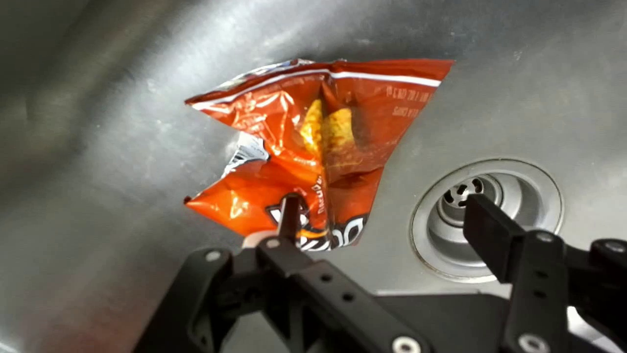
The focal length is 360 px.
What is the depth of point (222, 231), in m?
0.27
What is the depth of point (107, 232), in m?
0.23
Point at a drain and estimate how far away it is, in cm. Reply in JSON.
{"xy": [512, 182], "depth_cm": 28.3}
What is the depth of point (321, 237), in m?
0.19
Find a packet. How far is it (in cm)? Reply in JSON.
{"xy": [323, 115], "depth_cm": 17.4}
